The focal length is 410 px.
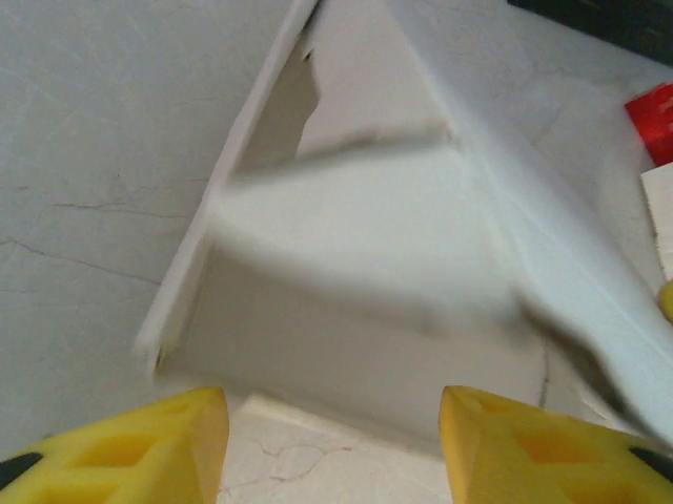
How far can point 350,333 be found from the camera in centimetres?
17.2

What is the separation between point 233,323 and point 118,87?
9.7 centimetres

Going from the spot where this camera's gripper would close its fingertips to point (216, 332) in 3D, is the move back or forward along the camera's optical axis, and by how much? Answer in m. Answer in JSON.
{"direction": "forward", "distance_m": 0.055}

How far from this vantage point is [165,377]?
13.7 cm

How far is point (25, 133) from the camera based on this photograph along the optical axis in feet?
0.439

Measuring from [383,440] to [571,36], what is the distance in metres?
0.318

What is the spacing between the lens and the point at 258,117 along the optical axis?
0.569 feet

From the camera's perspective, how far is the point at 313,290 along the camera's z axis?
0.168 m

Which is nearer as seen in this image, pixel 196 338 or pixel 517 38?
pixel 196 338

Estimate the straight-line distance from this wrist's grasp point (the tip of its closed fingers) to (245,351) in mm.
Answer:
66

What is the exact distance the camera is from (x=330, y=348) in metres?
0.166

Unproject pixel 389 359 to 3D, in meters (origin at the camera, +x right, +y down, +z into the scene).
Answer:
(0.025, 0.046, 0.177)

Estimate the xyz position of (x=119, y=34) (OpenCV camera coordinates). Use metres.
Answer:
(-0.080, -0.083, 0.154)

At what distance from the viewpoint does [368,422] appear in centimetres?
16.7

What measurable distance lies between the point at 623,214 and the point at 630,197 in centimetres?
2.0

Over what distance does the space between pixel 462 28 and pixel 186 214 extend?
20.4 centimetres

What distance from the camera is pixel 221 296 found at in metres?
0.151

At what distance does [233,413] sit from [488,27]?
10.52 inches

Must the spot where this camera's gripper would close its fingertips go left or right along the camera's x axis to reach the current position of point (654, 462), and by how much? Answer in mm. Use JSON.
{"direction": "right", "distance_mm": 47}

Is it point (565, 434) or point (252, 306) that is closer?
point (565, 434)

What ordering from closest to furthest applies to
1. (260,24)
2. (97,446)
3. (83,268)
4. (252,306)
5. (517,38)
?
(97,446)
(83,268)
(252,306)
(260,24)
(517,38)

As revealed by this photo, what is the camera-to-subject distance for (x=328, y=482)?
0.154 m

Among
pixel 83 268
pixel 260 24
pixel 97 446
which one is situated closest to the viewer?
pixel 97 446

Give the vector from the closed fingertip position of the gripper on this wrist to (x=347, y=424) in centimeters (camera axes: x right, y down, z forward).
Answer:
(0.6, 3.3, 7.0)

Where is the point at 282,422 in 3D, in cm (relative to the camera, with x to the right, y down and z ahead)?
(-1.8, 6.2, 15.1)

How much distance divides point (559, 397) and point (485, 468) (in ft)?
0.611
